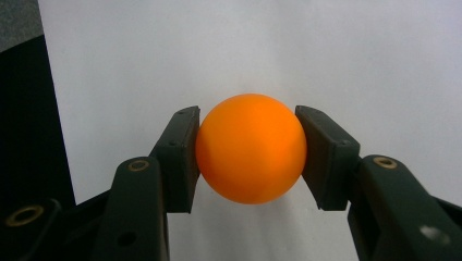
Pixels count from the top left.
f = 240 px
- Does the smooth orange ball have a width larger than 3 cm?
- yes
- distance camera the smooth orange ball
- around 8.4 cm
